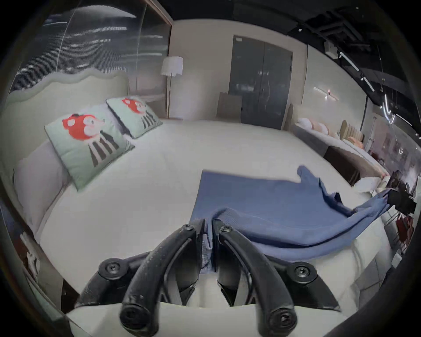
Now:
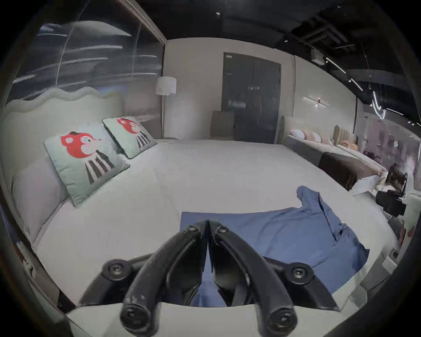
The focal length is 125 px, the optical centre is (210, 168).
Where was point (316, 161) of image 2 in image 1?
[322, 152]
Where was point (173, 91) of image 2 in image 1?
[180, 71]
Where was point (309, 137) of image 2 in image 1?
[316, 128]
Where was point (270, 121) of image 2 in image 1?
[278, 107]
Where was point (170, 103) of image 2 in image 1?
[176, 84]
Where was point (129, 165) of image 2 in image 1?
[134, 145]
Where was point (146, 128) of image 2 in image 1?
[151, 108]
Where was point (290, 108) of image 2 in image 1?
[299, 96]
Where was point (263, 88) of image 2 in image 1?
[273, 73]
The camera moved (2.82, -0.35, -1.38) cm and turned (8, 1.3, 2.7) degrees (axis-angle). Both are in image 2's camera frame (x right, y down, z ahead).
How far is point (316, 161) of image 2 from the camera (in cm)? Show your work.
In image 1: (322, 152)
Lens distortion: too large to triangulate
Depth by eye ~ 159.0 cm
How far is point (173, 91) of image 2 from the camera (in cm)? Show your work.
In image 1: (180, 71)
Lens distortion: too large to triangulate
Depth by eye ~ 185.2 cm
